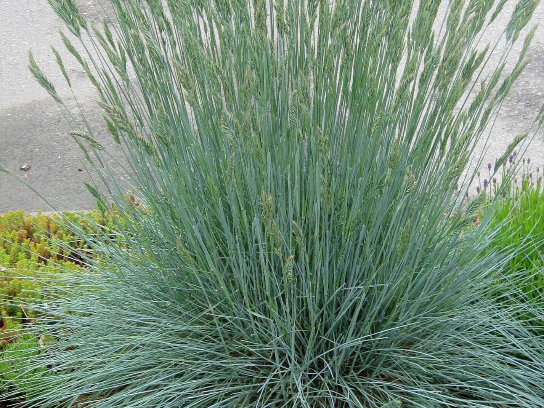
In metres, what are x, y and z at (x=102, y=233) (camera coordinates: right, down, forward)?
(-0.75, 0.13, 3.19)

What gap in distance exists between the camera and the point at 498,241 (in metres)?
3.18

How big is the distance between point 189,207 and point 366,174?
0.64m

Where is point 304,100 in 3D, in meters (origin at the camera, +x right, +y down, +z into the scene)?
(0.10, -0.31, 2.13)

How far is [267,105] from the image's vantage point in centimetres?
239

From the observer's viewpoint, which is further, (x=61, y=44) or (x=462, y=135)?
(x=61, y=44)

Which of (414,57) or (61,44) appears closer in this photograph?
(414,57)

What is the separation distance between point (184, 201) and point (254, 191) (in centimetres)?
26

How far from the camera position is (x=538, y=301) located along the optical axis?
3067mm

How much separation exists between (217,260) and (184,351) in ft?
1.19

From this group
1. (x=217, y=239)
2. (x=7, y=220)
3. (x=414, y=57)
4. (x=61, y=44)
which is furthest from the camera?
(x=61, y=44)

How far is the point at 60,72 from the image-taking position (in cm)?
595

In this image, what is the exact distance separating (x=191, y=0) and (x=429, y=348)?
149cm

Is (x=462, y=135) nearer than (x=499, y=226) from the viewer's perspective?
Yes

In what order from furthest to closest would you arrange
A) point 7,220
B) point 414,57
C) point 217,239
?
point 7,220 → point 217,239 → point 414,57

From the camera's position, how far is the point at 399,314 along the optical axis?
2.51 meters

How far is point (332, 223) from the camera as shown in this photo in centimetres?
245

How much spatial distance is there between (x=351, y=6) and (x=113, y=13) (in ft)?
15.8

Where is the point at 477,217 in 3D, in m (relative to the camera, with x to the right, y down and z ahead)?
(1.12, 0.07, 3.85)

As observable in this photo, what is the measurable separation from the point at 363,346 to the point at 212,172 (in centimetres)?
82

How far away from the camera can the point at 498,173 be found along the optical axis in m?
4.80

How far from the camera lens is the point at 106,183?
2.63m

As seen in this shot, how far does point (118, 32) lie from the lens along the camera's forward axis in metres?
2.51
